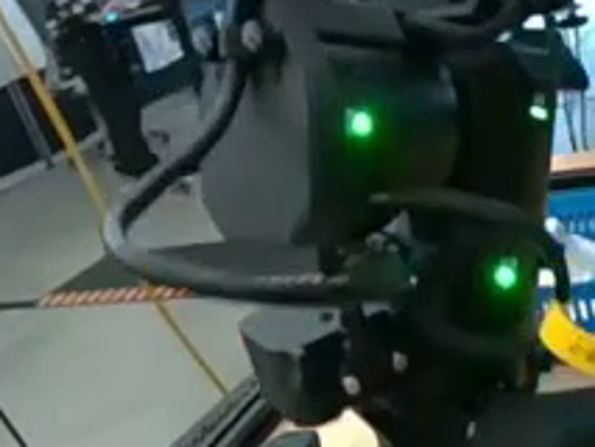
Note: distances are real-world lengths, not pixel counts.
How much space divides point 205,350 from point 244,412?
2373 millimetres

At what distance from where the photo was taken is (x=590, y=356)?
448 millimetres

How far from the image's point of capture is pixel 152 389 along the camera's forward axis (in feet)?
9.039

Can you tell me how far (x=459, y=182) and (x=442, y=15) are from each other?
54 millimetres

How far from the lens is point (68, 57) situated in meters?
4.992

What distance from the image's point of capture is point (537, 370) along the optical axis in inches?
13.25

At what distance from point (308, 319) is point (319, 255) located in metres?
0.056

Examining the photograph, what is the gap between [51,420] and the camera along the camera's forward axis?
2.780 meters

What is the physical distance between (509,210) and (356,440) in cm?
24.9

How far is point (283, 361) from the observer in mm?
296

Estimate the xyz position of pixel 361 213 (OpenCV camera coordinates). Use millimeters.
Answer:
(20, -3, 269)

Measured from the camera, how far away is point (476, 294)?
1.004 ft

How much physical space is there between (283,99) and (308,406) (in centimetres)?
9.9

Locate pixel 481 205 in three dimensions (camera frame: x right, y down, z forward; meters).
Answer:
(0.062, -0.006, 0.300)

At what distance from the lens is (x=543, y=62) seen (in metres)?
0.321

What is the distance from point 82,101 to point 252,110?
17.855 ft

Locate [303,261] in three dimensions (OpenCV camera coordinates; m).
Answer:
(0.003, 0.011, 0.260)

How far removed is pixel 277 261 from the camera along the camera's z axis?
0.261 m
